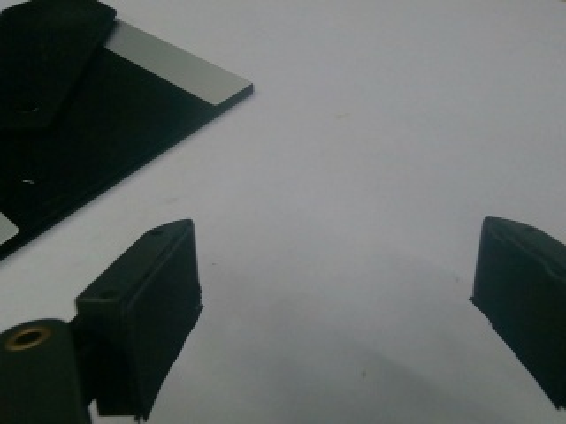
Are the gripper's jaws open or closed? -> The gripper's jaws are open.
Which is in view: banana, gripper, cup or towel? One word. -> Gripper
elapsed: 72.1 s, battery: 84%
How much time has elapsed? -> The elapsed time is 72.1 seconds.
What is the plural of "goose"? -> The plural of "goose" is "geese".
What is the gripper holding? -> The gripper isn't holding anything.
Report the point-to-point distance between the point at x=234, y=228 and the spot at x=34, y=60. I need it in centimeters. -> 16.1 centimeters
